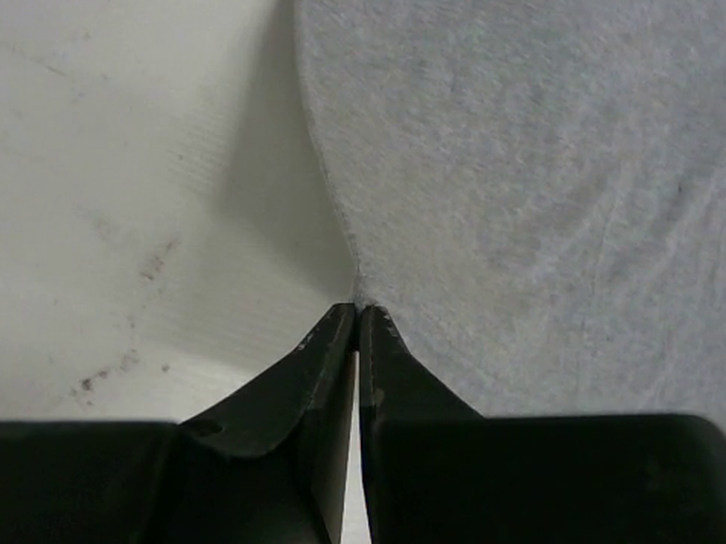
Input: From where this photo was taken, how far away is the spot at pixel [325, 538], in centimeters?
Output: Approximately 8.8 cm.
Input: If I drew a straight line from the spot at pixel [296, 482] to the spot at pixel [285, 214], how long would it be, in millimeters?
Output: Approximately 183 mm.
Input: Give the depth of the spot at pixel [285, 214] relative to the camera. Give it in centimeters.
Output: Approximately 23.8 cm.
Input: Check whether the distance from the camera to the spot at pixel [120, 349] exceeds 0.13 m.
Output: Yep.
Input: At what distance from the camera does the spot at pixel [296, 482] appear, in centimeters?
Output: Approximately 6.2 cm.
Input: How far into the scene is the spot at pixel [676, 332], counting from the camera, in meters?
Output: Approximately 0.346 m.
